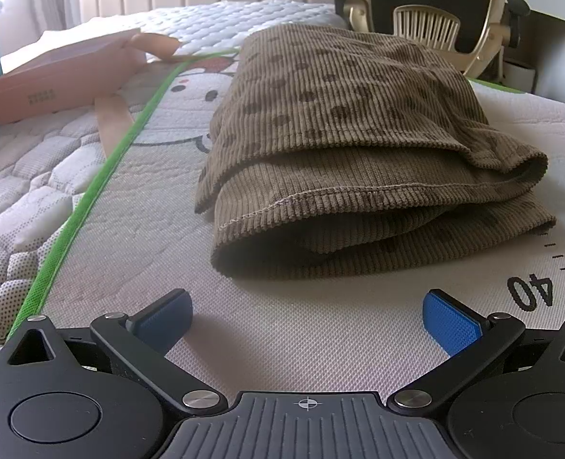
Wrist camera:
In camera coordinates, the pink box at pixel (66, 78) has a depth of 37 cm.
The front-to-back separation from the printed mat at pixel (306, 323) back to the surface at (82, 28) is 110 cm.
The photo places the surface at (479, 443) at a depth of 5 cm.
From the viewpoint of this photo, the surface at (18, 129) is 37 cm away.
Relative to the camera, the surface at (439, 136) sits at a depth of 18 cm.
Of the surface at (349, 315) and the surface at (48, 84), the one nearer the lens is the surface at (349, 315).
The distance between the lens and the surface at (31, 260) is 19 cm.
